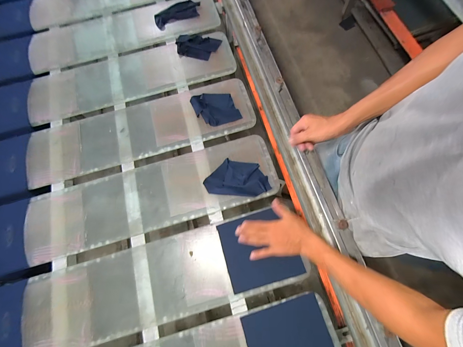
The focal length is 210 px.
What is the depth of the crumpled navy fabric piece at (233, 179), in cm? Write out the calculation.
Edge pixels: (203, 182), (271, 187)
Physical span ≈ 20.2 cm
Apparent span = √((271 − 203)² + (187 − 182)²) = 68 px
Depth = focal length × physical span / apparent span = 210 × 20.2 / 68 = 62.4 cm
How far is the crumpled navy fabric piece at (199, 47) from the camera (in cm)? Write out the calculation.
Edge pixels: (176, 39), (218, 48)
Physical span ≈ 16.0 cm
Apparent span = √((218 − 176)² + (48 − 39)²) = 43 px
Depth = focal length × physical span / apparent span = 210 × 16.0 / 43 = 78.1 cm
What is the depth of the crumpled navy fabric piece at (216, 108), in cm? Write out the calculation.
Edge pixels: (193, 109), (239, 110)
Physical span ≈ 15.0 cm
Apparent span = √((239 − 193)² + (110 − 109)²) = 46 px
Depth = focal length × physical span / apparent span = 210 × 15.0 / 46 = 68.5 cm
